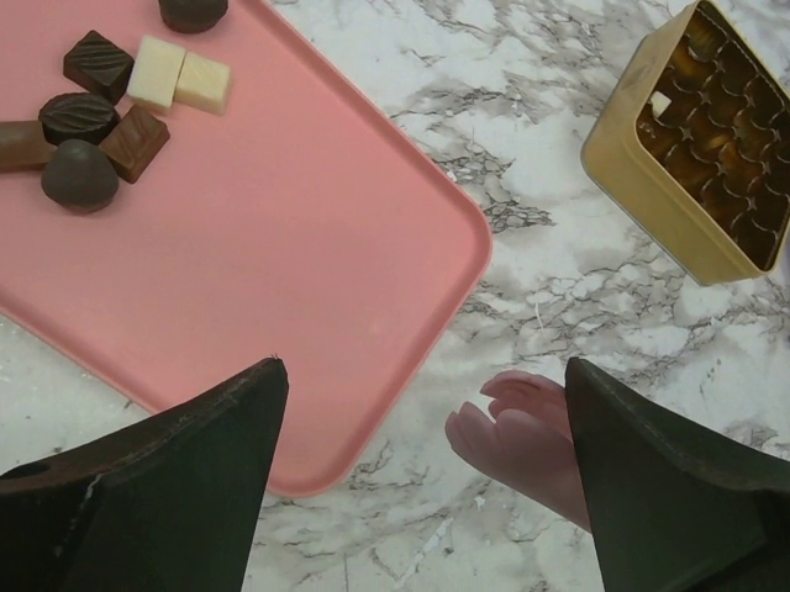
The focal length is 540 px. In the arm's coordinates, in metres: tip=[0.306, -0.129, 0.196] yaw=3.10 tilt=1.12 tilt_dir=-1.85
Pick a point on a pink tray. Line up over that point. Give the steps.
Pink tray: pixel (293, 241)
Spot straight below the gripper: (294, 390)
Offset right in the image ≈ -0.007 m
Offset up in the image ≈ 0.088 m
Image right, in the arm's axes = (cos(yaw), sin(yaw)) = (cos(3.10), sin(3.10)) = (-0.999, 0.042)
Image up, in the arm's axes = (-sin(yaw), cos(yaw)) = (-0.042, -0.999)
Move = offset right * image right + offset up * image up = -0.007 * (-0.999, 0.042) + 0.088 * (-0.042, -0.999) = (0.003, -0.088) m
Goal = tip + move = (0.306, -0.129) + (0.003, -0.088) = (0.309, -0.217) m
Length of the move = sqrt(0.003^2 + (-0.088)^2) = 0.088 m
Lined up before the move (within 0.02 m)? 0.088 >= 0.02, so no
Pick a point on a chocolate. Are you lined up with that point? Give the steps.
Chocolate: pixel (96, 62)
Spot straight below the gripper: (294, 390)
Offset right in the image ≈ -0.113 m
Offset up in the image ≈ 0.163 m
Image right, in the arm's axes = (cos(yaw), sin(yaw)) = (cos(3.10), sin(3.10)) = (-0.999, 0.042)
Image up, in the arm's axes = (-sin(yaw), cos(yaw)) = (-0.042, -0.999)
Move = offset right * image right + offset up * image up = -0.113 * (-0.999, 0.042) + 0.163 * (-0.042, -0.999) = (0.106, -0.168) m
Goal = tip + move = (0.306, -0.129) + (0.106, -0.168) = (0.412, -0.297) m
Length of the move = sqrt(0.106^2 + (-0.168)^2) = 0.199 m
Lined up (within 0.02 m)? 0.199 >= 0.02, so no
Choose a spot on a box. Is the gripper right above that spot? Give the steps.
Box: pixel (700, 142)
Spot straight below the gripper: (294, 390)
Offset right in the image ≈ 0.313 m
Offset up in the image ≈ 0.209 m
Image right, in the arm's axes = (cos(yaw), sin(yaw)) = (cos(3.10), sin(3.10)) = (-0.999, 0.042)
Image up, in the arm's axes = (-sin(yaw), cos(yaw)) = (-0.042, -0.999)
Move = offset right * image right + offset up * image up = 0.313 * (-0.999, 0.042) + 0.209 * (-0.042, -0.999) = (-0.321, -0.196) m
Goal = tip + move = (0.306, -0.129) + (-0.321, -0.196) = (-0.015, -0.325) m
Length of the move = sqrt((-0.321)^2 + (-0.196)^2) = 0.376 m
Lined up (within 0.02 m)? 0.376 >= 0.02, so no
